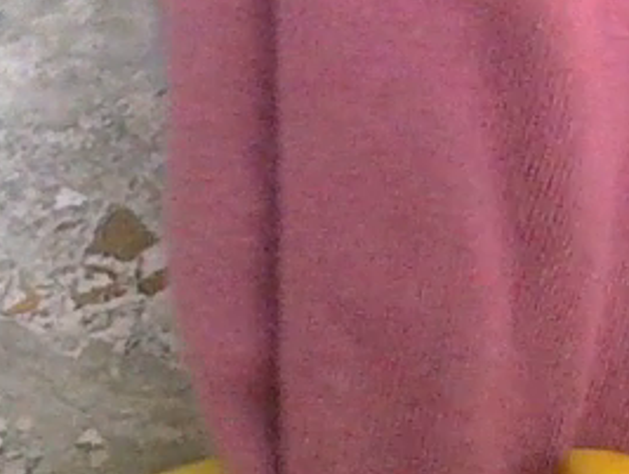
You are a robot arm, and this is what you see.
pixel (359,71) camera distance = 7.8 centimeters
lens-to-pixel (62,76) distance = 8.9 centimeters
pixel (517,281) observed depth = 8.3 centimeters
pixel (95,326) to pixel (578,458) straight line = 4.8 centimeters
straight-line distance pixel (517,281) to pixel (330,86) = 2.4 centimeters
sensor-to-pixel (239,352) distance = 8.3 centimeters
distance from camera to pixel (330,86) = 7.8 centimeters
